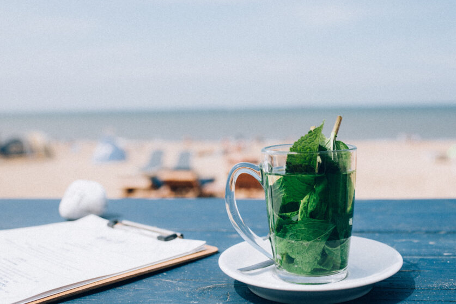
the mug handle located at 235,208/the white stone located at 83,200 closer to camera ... The mug handle
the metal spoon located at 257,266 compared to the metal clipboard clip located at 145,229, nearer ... The metal spoon
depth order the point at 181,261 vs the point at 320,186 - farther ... The point at 181,261
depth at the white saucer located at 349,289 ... 41.8cm
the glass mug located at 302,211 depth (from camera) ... 42.6cm
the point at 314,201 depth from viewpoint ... 42.5cm
